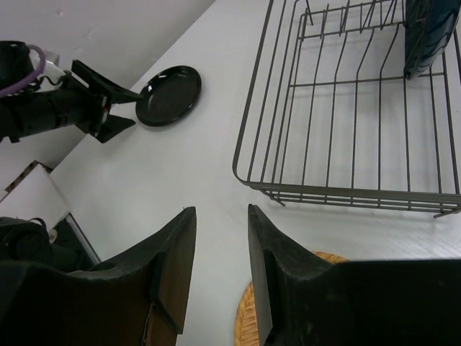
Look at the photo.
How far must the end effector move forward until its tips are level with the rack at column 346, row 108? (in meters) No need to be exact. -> 0.26 meters
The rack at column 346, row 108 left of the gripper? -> nope
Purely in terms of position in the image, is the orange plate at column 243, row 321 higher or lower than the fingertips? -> lower
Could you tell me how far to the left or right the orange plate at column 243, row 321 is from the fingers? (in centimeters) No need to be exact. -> 2 centimeters to the right
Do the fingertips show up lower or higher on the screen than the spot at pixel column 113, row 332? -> higher
